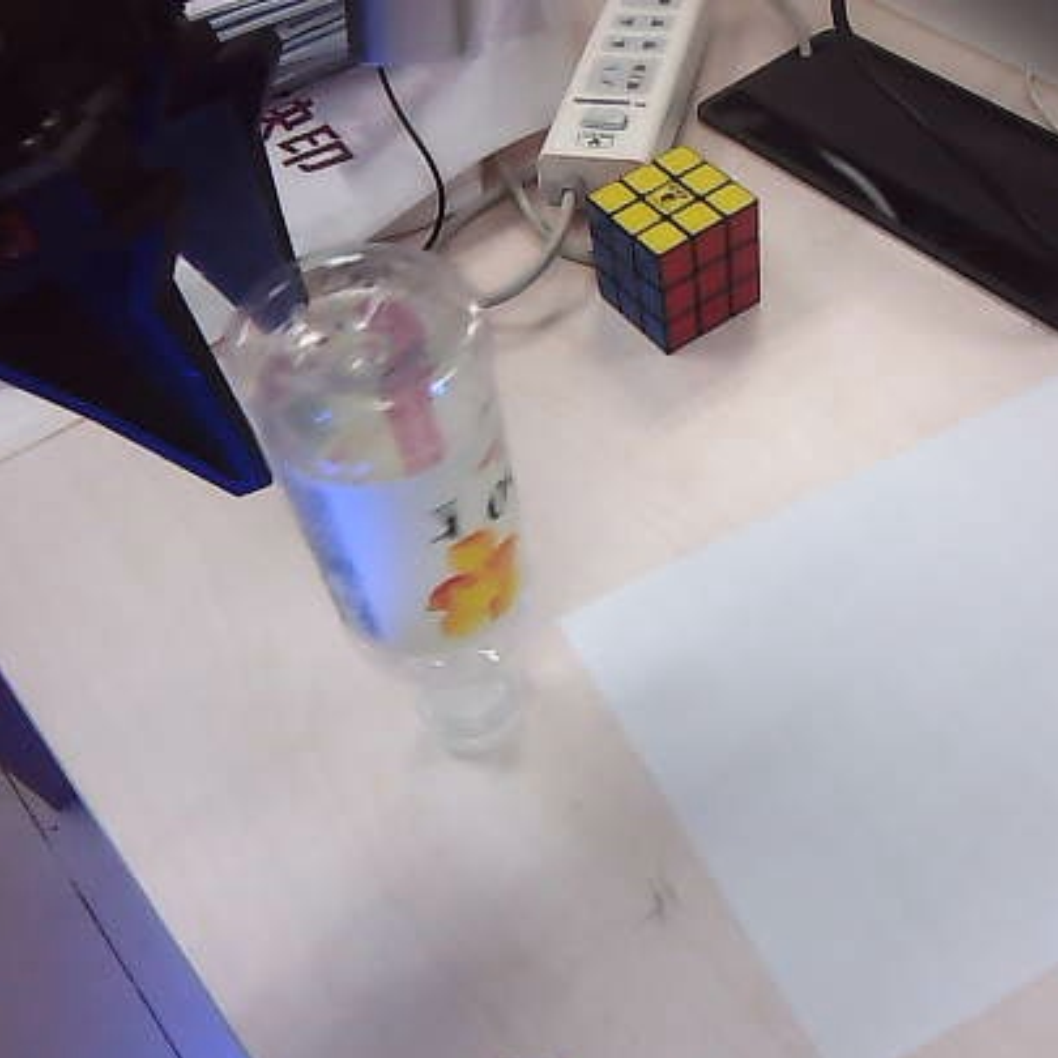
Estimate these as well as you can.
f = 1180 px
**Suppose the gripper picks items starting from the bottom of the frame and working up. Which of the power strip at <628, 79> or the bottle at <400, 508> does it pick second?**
the power strip

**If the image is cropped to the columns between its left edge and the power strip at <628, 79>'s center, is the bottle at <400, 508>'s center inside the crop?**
yes

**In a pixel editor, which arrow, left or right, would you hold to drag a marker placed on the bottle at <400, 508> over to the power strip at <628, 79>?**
right

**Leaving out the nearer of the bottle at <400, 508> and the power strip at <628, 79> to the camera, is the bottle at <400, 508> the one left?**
no

